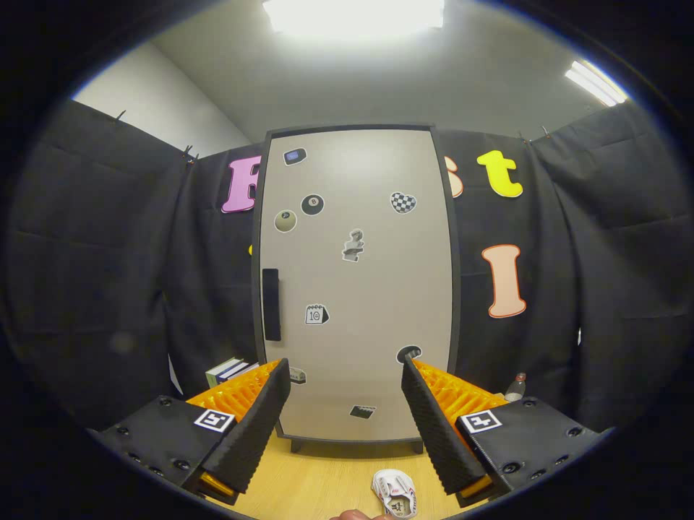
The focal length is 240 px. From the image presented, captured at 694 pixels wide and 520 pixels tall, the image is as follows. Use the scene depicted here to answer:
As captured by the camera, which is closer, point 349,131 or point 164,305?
point 349,131

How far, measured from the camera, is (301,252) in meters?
0.42

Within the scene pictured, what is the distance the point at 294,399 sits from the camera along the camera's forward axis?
40.1 centimetres

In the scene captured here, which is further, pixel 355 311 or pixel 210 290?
pixel 210 290

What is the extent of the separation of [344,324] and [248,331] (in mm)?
634

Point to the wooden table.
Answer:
[319,483]

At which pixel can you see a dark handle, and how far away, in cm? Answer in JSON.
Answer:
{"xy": [271, 304], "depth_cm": 39.9}

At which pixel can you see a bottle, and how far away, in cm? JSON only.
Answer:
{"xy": [517, 386], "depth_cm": 58.4}

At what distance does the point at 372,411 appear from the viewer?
1.261 ft

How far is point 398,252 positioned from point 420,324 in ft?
0.49

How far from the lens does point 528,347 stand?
69.8 centimetres

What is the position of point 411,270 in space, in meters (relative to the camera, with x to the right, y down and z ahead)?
(0.111, 0.020, 0.395)

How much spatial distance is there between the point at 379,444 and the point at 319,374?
271 millimetres

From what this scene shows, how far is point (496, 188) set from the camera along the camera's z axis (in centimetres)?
80.7

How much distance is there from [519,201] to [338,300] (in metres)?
0.91

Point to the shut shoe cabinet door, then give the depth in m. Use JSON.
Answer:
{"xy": [354, 281], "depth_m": 0.407}

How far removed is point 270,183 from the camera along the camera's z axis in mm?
453

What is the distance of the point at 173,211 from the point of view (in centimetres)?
97.5

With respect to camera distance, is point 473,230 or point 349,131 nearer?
point 349,131

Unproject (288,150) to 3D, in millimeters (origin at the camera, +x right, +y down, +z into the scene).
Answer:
(-128, -276, 458)

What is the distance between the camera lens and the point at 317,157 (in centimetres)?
44.5
